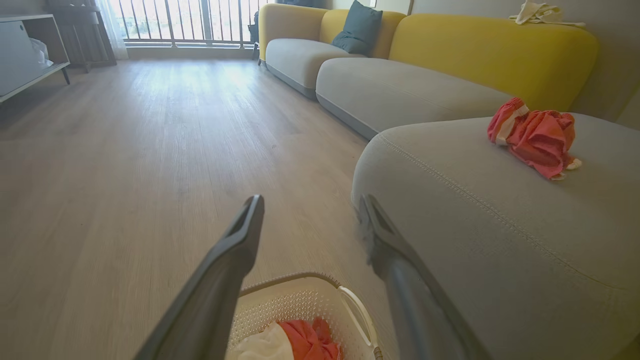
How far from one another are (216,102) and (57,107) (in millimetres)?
911

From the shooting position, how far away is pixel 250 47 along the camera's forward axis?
10.096 ft

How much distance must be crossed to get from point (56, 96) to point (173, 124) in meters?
0.98

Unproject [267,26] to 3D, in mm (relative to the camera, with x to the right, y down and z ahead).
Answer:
(-490, -1409, 2349)

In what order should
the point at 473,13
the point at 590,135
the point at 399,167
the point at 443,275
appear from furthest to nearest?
the point at 473,13 → the point at 590,135 → the point at 399,167 → the point at 443,275

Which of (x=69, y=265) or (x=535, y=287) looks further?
(x=69, y=265)

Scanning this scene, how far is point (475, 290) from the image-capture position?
40.2 cm

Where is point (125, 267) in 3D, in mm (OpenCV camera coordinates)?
(-493, 245, 609)

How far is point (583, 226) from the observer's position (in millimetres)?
339

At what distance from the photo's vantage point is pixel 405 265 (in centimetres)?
7.1

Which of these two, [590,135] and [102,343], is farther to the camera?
[590,135]

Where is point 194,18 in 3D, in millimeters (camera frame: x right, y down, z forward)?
(-1438, -1778, 2786)

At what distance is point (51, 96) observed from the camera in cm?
152.9

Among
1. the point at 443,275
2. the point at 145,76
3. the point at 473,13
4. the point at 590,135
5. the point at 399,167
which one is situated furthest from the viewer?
the point at 145,76

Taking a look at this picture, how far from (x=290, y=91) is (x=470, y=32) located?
1251 millimetres

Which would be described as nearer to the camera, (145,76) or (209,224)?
(209,224)

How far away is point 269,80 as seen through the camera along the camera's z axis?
221.5 centimetres

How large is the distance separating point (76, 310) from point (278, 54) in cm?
209.0

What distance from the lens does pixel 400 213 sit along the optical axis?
0.55 meters

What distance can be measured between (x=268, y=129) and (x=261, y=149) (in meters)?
0.23

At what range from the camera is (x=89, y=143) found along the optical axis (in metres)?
1.09

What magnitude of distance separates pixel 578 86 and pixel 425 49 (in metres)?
0.76

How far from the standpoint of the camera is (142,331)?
49.5cm
